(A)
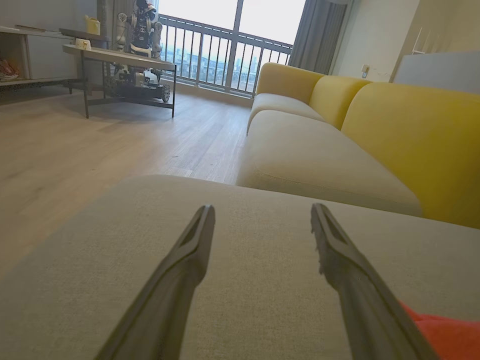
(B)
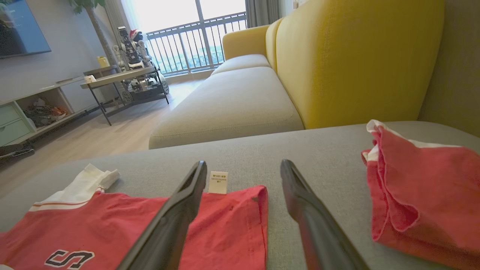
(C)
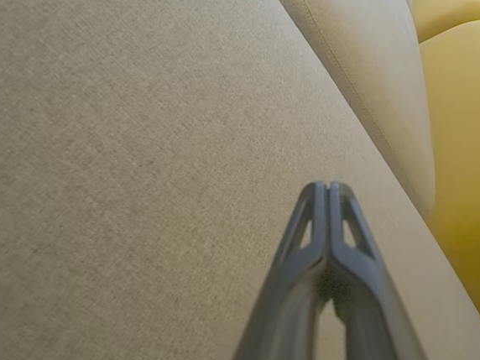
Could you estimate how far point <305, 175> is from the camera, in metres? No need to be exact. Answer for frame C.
About 0.3 m.
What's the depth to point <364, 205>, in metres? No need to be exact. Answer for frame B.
About 0.2 m.
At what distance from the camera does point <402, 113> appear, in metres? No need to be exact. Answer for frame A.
About 1.0 m.
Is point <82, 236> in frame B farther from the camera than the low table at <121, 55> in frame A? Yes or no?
No.
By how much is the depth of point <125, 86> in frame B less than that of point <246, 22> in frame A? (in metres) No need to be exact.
0.8 m.
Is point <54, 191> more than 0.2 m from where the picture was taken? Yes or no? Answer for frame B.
Yes.
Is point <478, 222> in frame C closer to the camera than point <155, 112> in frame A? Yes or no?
Yes.
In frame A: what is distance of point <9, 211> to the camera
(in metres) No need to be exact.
About 0.9 m.
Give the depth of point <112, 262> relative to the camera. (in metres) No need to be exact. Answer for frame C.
About 0.2 m.
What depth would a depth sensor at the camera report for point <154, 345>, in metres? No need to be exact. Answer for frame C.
About 0.2 m.
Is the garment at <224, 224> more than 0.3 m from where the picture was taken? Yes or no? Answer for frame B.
No.
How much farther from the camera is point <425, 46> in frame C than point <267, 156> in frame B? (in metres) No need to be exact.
1.2 m.
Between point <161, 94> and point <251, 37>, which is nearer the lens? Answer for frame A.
Point <161, 94>.
